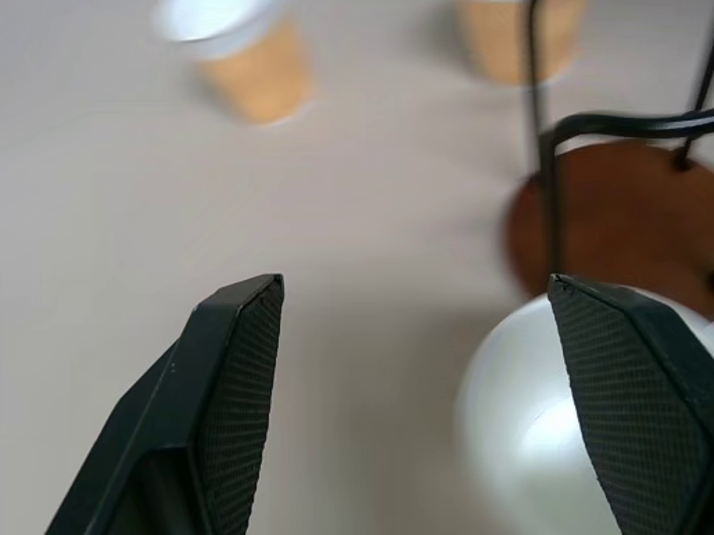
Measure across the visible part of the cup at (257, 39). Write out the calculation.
Actual size: about 6.9 cm
Edge pixels: (193, 58), (297, 28)
Size in the image = sqrt((297 - 193)^2 + (58 - 28)^2) = 108 px
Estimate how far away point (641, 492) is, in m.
0.07
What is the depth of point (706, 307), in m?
0.22
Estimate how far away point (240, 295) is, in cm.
8.7
